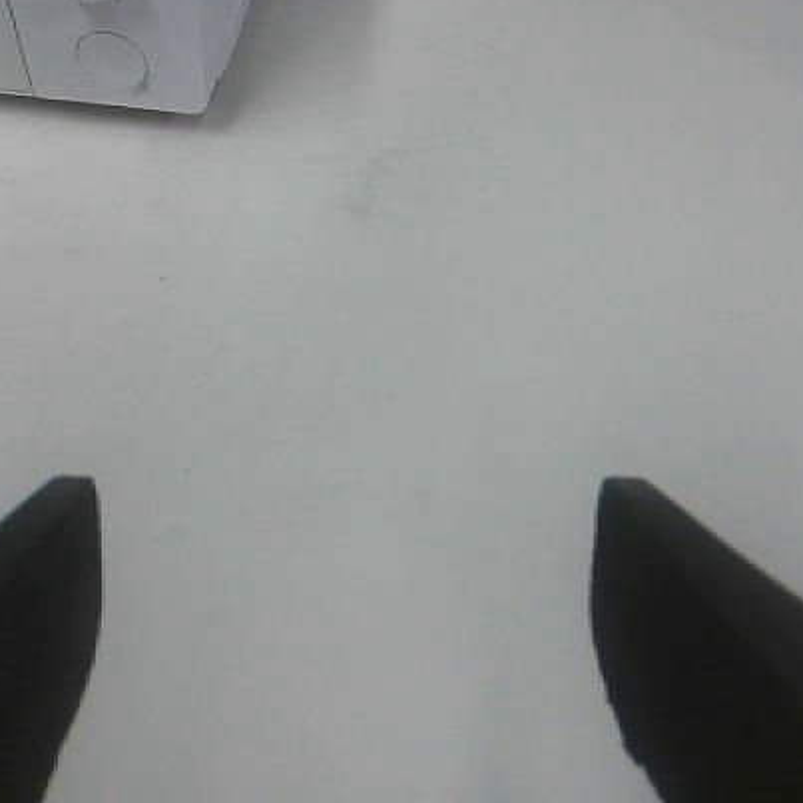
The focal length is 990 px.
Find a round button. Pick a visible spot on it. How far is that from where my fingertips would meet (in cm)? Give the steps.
Where the fingertips would meet: pixel (352, 544), depth ≈ 12.0 cm
Round button: pixel (114, 64), depth ≈ 50.4 cm
Ahead = object depth - fingertip depth = 50.4 - 12.0 = 38.4 cm
Right of the fingertips ≈ -12.0 cm
Down from the fingertips ≈ -14.3 cm
Total distance = √(ahead² + right² + down²) = √(38.4² + (-12.0)² + (-14.3)²) = 42.7 cm
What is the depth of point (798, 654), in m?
0.08
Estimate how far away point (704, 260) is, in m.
0.49
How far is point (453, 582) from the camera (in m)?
0.37
